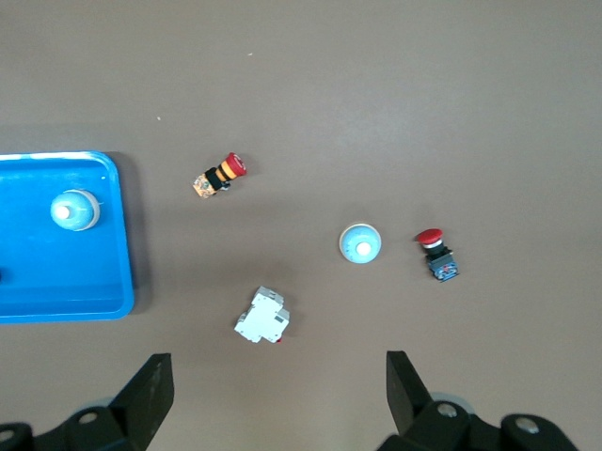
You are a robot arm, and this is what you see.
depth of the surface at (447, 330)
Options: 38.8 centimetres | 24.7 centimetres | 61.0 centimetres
61.0 centimetres
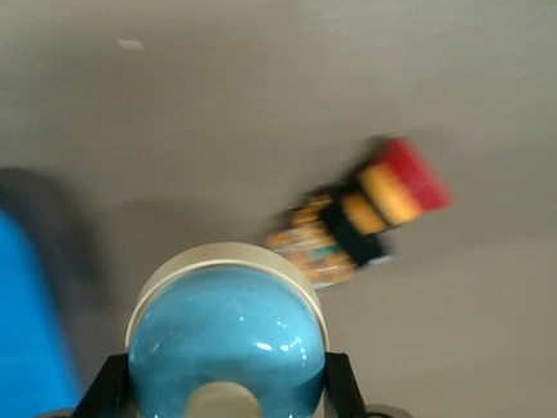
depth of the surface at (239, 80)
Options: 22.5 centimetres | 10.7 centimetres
22.5 centimetres
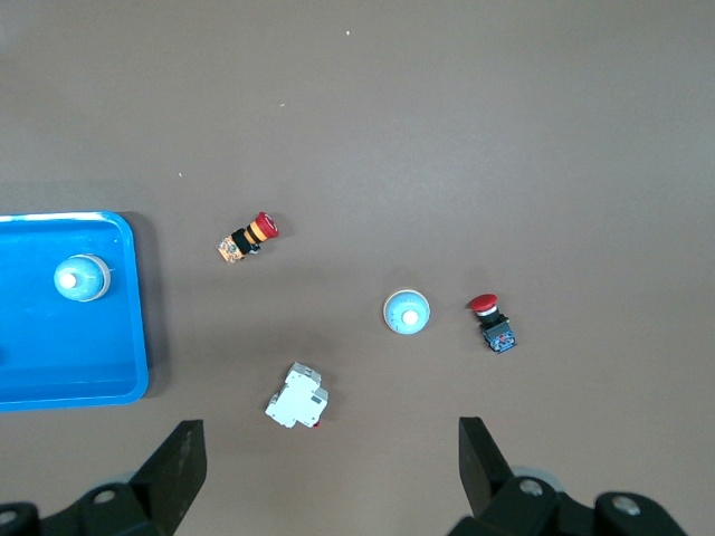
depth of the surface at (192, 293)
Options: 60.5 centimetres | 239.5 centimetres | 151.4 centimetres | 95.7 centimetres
60.5 centimetres
